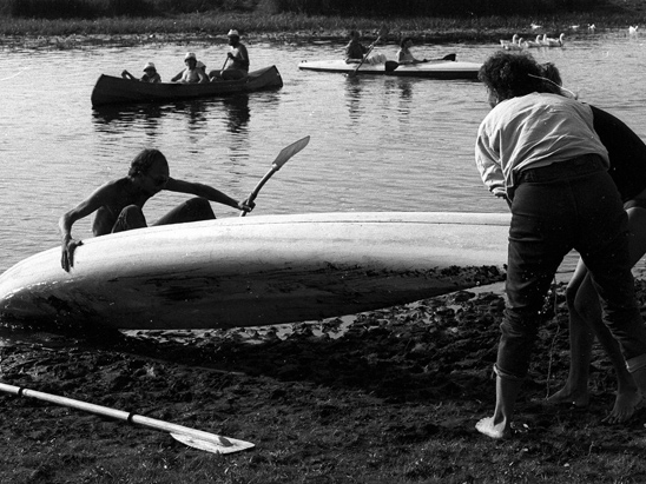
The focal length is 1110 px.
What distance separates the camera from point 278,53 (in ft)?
111

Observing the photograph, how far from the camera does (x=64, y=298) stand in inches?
320

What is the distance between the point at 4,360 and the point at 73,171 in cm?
828

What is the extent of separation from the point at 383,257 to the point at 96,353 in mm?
2088

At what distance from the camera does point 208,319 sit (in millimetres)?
7917

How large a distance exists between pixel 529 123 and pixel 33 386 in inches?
139

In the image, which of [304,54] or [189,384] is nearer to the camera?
[189,384]

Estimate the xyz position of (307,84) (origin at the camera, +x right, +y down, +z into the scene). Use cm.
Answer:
(-37, -366, 2568)

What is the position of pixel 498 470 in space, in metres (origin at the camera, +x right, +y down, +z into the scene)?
(0.75, 0.98, 4.74)

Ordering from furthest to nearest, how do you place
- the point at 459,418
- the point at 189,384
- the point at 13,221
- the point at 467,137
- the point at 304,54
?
the point at 304,54
the point at 467,137
the point at 13,221
the point at 189,384
the point at 459,418

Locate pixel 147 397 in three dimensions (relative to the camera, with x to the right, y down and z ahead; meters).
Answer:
(-1.00, 0.89, 6.43)

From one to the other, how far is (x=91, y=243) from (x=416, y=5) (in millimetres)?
41363

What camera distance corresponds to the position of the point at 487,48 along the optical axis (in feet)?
113

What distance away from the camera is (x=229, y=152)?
55.6ft

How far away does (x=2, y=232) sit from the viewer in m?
11.8

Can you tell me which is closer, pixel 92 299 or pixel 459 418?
pixel 459 418

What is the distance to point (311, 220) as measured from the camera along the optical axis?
25.3 ft

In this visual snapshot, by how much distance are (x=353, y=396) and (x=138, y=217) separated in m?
2.89

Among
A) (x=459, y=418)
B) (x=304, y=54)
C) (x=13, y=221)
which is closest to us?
(x=459, y=418)

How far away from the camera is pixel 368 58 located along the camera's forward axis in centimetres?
2659

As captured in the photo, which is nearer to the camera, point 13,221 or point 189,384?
point 189,384

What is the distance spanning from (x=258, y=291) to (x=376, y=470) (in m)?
2.89

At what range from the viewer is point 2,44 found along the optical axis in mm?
37136
